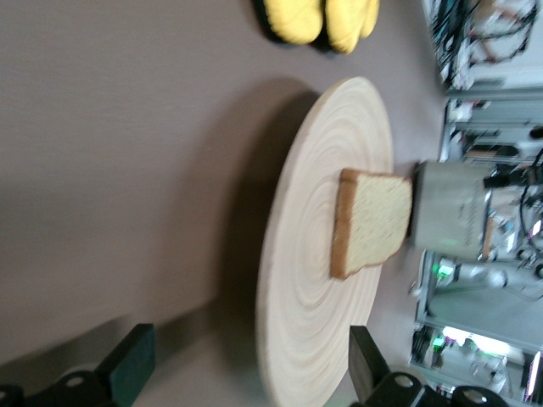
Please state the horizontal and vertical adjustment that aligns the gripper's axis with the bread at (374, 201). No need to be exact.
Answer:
Right by 11 cm / up by 5 cm.
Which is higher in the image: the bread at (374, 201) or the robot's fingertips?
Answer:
The bread at (374, 201).
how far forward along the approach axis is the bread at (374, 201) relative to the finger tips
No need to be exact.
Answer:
Approx. 16 cm.
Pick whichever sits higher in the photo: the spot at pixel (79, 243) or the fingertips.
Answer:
The spot at pixel (79, 243).
